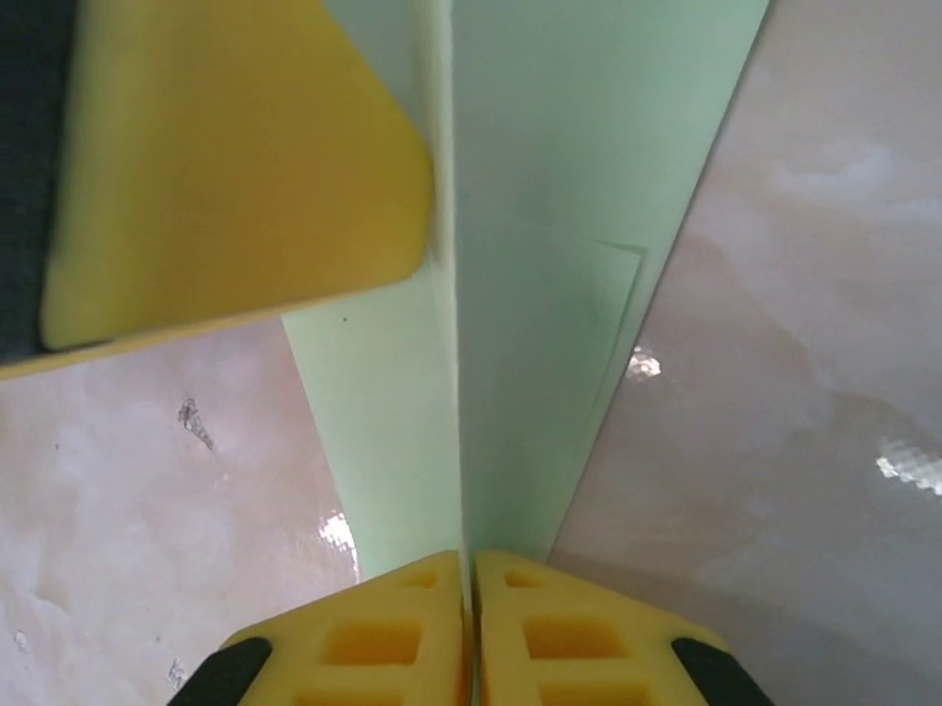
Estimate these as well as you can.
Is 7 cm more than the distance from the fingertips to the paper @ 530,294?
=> yes
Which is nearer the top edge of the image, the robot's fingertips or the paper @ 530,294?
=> the paper @ 530,294
